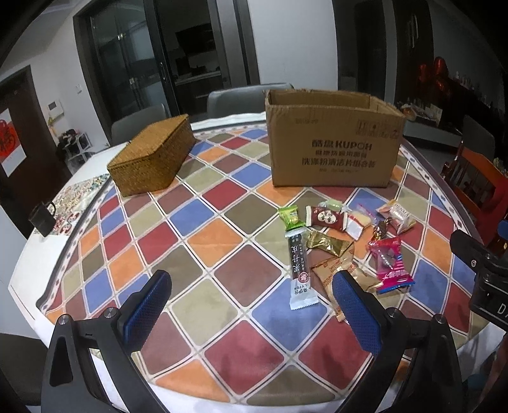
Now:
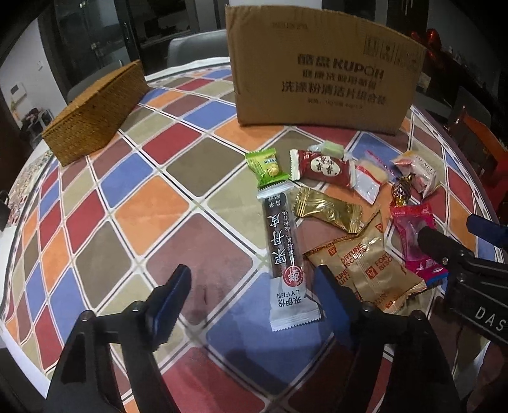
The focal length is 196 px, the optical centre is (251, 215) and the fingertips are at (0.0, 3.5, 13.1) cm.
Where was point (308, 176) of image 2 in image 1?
[316, 223]
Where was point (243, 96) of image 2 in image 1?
[276, 168]
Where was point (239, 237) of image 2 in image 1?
[273, 258]
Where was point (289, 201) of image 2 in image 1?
[303, 239]
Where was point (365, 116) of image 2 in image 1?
[359, 177]
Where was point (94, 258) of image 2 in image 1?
[169, 268]
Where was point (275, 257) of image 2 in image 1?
[294, 268]
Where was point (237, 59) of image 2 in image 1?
[273, 144]
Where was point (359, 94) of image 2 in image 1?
[354, 163]
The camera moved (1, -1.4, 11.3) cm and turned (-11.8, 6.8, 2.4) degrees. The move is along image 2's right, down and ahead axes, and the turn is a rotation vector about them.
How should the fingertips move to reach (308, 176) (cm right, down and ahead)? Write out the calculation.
In image 1: (316, 223)
Lens distortion: too large to triangulate
Depth ≈ 17.2 cm
Right of the camera ≈ 5.3 cm
Down from the camera ≈ -3.7 cm
From the fingertips = (right, down, depth) - fingertips = (5.3, -3.7, 17.2) - (0.0, 3.5, 13.1) = (5.3, -7.2, 4.1) cm
If I closed now, would that point be between the fingertips? no
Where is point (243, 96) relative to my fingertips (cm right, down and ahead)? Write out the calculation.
In image 1: (276, 168)
Lens distortion: too large to triangulate
Depth ≈ 18.7 cm
Right of the camera ≈ -1.0 cm
Down from the camera ≈ -13.3 cm
From the fingertips = (right, down, depth) - fingertips = (-1.0, -13.3, 18.7) - (0.0, 3.5, 13.1) = (-1.0, -16.8, 5.6) cm
If I closed now, would that point be between the fingertips? no
